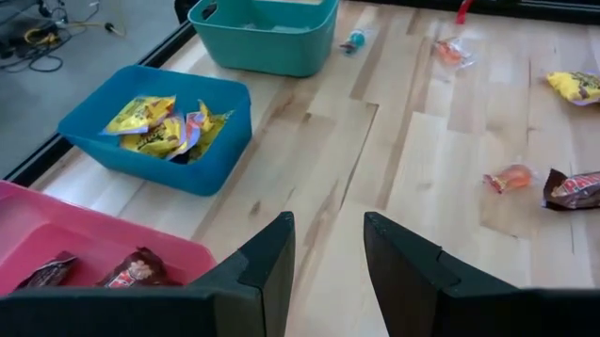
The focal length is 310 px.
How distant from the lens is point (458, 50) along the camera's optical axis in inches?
18.24

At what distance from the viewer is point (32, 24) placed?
2.450 meters

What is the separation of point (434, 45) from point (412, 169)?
10.03 inches

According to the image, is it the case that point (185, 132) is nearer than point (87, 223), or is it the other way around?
point (87, 223)

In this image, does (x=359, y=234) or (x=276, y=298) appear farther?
(x=359, y=234)

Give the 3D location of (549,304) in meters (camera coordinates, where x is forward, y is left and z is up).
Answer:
(0.035, -0.029, -0.016)

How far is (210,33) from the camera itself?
0.422m

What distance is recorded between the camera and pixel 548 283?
25.3cm

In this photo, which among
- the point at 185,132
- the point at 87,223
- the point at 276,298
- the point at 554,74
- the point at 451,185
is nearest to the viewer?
the point at 276,298

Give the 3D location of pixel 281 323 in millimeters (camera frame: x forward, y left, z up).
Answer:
(79, 5, -41)

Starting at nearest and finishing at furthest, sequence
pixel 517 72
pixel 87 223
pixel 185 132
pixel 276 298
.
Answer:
pixel 276 298, pixel 87 223, pixel 185 132, pixel 517 72

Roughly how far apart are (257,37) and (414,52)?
243 mm

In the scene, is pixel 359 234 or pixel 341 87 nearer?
pixel 359 234

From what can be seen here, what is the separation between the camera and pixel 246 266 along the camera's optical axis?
6.6 cm

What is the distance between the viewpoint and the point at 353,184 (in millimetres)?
331

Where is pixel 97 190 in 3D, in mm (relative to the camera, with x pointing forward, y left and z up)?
(355, 237, -26)

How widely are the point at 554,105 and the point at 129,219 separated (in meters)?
0.522

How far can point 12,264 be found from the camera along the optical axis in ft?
0.996

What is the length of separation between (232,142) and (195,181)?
2.31 inches

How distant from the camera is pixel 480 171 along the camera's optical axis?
32.7cm

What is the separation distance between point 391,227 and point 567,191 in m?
0.293

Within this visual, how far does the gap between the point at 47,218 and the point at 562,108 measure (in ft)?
2.008

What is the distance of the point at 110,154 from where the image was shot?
0.317 m
